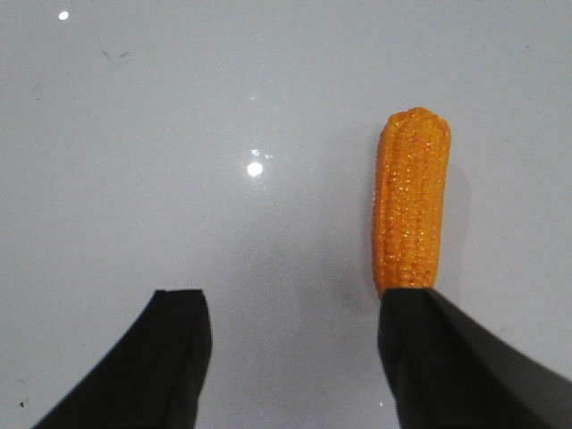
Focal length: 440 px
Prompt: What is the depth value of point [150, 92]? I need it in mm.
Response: About 397 mm from the camera.

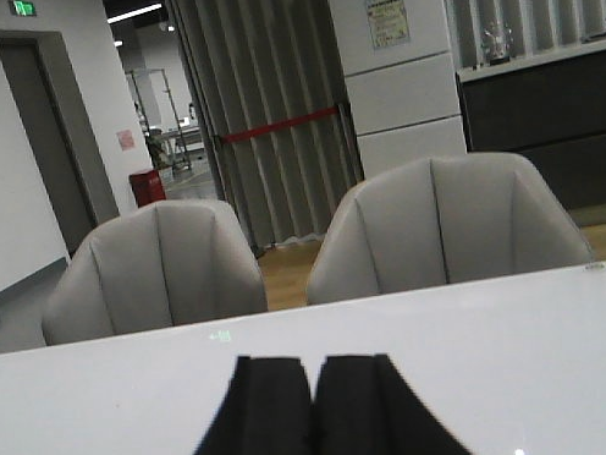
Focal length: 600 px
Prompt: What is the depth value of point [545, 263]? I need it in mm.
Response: About 967 mm from the camera.

